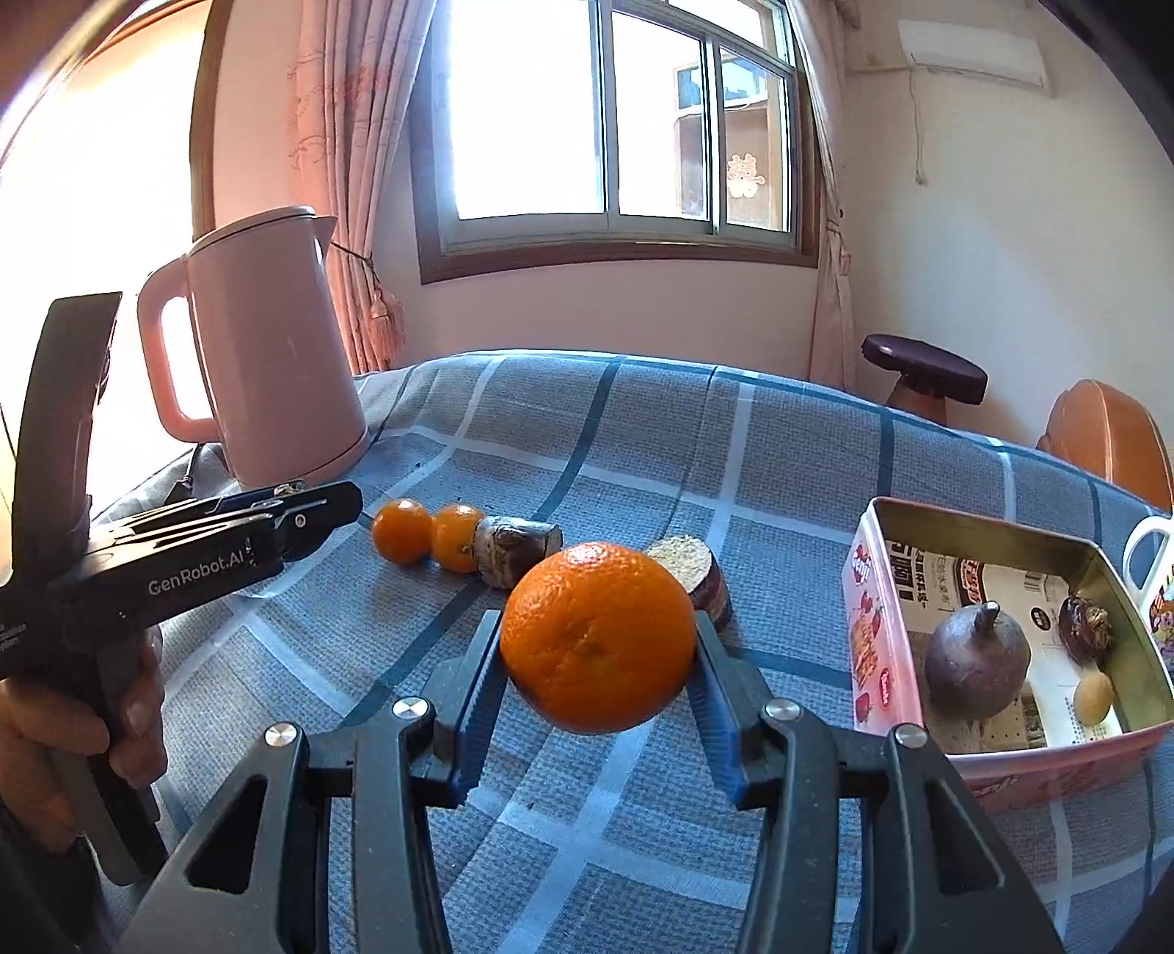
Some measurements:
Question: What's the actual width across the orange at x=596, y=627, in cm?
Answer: 4 cm

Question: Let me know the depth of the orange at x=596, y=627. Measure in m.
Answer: 0.09 m

